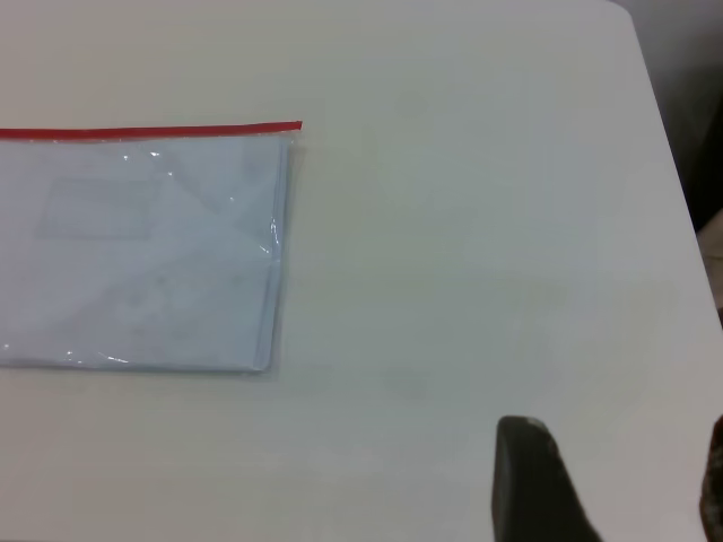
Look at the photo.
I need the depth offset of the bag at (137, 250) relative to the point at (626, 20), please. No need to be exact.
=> -0.15 m.
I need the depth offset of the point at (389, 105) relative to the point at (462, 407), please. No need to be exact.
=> 0.15 m.
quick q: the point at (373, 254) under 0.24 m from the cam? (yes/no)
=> No.
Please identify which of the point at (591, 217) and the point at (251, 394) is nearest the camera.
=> The point at (251, 394).
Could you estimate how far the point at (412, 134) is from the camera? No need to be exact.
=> 0.62 m.
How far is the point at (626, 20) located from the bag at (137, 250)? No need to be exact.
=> 0.53 m.
